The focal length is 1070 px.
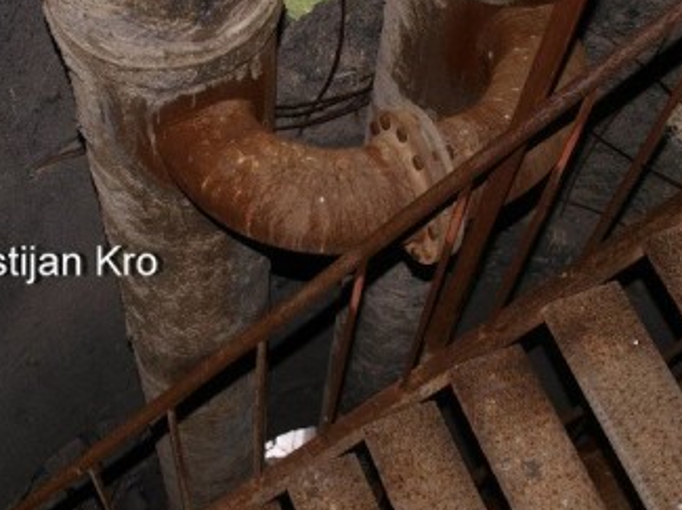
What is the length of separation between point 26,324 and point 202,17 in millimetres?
2741

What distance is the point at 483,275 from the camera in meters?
7.08

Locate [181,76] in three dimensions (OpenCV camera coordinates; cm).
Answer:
(-50, -56, 339)

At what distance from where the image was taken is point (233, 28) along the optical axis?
3.38 m

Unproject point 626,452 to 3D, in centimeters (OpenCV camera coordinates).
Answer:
(99, 69, 372)

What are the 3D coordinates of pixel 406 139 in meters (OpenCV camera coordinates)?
(0.21, -0.38, 3.50)

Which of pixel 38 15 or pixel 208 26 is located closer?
pixel 208 26

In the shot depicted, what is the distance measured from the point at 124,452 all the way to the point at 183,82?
3.97 m

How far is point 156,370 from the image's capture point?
503cm

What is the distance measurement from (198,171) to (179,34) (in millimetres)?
442

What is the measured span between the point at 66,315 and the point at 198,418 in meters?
0.93

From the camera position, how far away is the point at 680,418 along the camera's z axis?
148 inches

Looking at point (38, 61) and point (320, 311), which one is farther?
point (320, 311)

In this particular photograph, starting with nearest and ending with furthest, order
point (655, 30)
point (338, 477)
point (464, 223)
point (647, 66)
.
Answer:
point (655, 30) < point (464, 223) < point (338, 477) < point (647, 66)

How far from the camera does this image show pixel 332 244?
3546mm

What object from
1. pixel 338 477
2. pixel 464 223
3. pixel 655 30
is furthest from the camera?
pixel 338 477

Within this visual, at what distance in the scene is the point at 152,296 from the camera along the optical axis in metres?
4.48

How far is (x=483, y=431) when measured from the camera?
13.0 ft

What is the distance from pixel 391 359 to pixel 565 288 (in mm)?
2428

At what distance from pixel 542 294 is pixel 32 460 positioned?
3718 millimetres

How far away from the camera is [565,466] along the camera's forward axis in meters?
3.92

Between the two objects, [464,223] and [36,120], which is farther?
[36,120]

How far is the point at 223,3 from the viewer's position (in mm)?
3283
